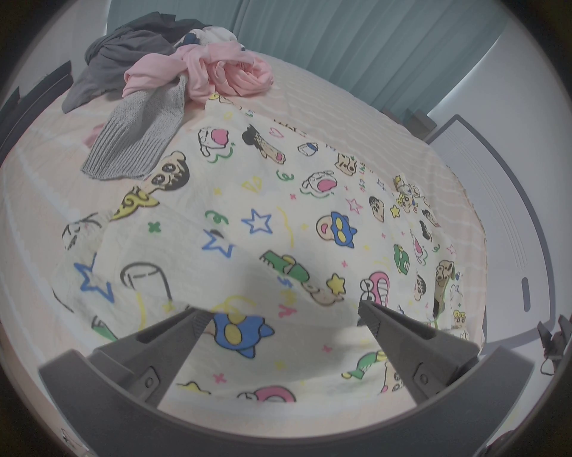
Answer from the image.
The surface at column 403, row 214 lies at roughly 24 cm from the camera.
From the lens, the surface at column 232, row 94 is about 23 cm away.
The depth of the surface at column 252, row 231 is 13 cm.
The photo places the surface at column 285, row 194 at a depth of 16 cm.
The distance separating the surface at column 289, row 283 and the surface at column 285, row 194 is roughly 9 cm.
